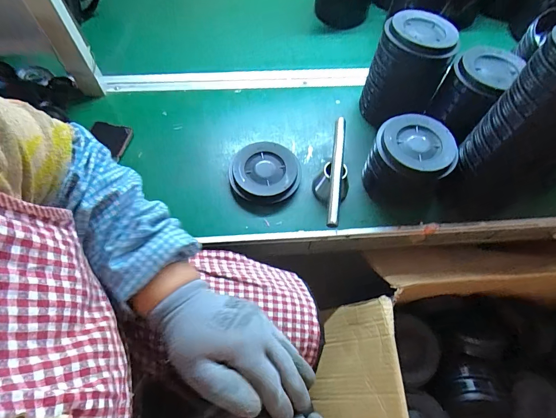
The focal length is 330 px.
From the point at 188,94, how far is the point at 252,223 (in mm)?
311

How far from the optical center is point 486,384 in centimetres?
57.3

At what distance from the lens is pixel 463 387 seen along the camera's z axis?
56.6 cm

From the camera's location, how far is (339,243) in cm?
69.7

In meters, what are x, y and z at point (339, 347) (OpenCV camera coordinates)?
(0.104, 0.232, 0.561)

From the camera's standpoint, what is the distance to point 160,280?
0.971ft

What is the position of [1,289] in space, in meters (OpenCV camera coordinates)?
(-0.162, 0.047, 0.195)

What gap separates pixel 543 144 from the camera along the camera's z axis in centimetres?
47.3

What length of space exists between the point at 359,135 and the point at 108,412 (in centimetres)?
61.2

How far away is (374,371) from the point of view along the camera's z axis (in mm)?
503

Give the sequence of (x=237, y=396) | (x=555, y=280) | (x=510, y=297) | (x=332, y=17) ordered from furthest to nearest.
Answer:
(x=332, y=17), (x=510, y=297), (x=555, y=280), (x=237, y=396)

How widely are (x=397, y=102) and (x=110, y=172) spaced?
0.489m

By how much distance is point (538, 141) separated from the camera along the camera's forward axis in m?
0.468

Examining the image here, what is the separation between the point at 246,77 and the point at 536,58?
489 millimetres

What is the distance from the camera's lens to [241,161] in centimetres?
57.4

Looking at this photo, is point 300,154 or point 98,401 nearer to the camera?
point 98,401

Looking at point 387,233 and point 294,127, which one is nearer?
point 387,233

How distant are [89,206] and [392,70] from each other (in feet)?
1.745

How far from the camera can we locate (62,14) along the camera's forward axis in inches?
20.30

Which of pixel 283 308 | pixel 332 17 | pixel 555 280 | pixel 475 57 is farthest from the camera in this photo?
pixel 332 17

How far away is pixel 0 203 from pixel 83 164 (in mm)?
110

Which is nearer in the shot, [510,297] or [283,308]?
[283,308]

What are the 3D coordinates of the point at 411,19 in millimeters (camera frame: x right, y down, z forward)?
(224, -318, 560)
